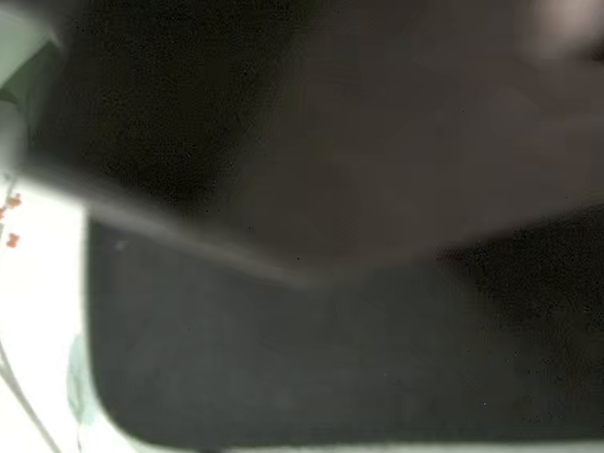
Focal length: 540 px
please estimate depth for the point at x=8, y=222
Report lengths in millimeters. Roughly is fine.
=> about 145 mm
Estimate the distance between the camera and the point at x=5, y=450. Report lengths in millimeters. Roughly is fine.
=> about 121 mm
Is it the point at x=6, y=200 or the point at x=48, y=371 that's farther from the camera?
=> the point at x=6, y=200
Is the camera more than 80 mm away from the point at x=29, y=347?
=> yep
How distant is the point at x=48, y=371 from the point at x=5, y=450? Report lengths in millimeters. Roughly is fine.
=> about 18 mm
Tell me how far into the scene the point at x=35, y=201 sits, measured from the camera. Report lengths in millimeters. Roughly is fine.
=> about 146 mm
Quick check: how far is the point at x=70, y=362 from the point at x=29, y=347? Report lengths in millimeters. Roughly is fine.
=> about 12 mm
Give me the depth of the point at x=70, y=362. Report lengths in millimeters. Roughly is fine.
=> about 125 mm
